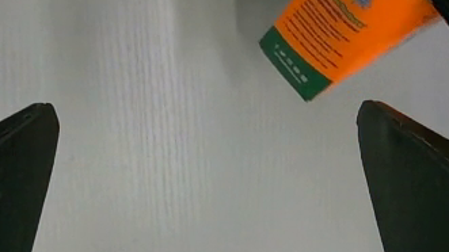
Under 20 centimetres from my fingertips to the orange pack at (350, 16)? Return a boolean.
True
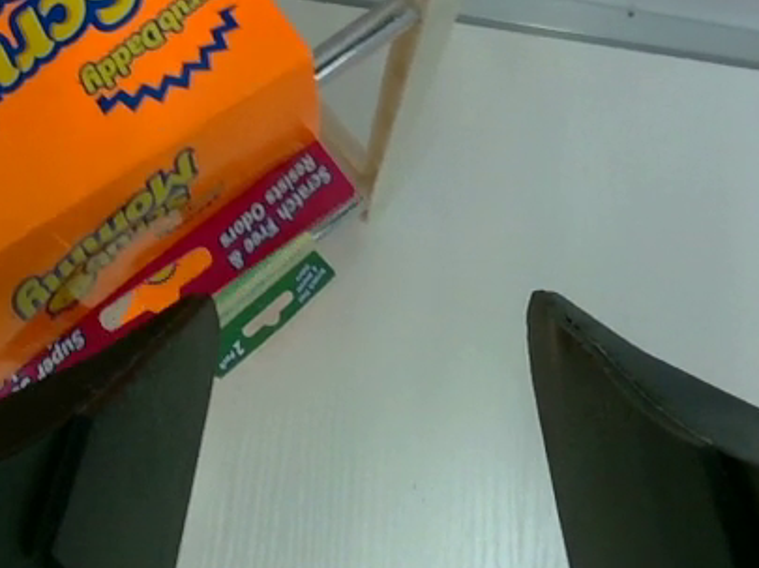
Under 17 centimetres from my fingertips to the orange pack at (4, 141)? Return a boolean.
True
